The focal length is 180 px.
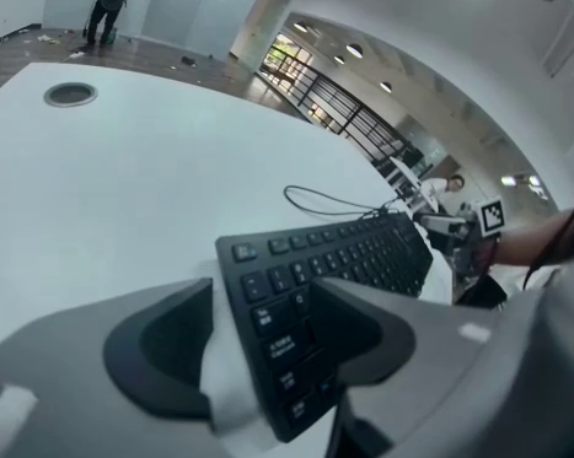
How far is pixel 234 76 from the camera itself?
2709mm

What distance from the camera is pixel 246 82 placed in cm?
285.5

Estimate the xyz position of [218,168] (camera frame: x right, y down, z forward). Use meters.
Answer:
(-0.070, -0.061, 0.174)

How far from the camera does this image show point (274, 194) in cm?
20.7

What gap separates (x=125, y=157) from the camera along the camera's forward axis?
11.2 centimetres

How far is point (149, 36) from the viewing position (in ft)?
5.583

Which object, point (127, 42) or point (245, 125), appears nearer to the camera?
point (245, 125)

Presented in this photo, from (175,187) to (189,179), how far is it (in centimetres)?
1.7

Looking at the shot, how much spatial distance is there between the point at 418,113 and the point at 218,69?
20.052 ft

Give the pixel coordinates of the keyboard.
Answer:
(342, 252)

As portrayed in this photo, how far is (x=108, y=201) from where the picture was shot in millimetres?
92

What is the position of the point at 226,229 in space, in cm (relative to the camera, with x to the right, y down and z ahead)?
(-4.9, 0.1, 14.7)

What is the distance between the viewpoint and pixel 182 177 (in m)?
0.142

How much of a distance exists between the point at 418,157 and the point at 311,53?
5.733 metres

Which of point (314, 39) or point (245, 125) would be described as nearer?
point (245, 125)

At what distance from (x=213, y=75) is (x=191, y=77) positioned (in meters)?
0.659

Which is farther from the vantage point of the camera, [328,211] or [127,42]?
[127,42]

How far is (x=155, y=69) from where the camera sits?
4.633ft
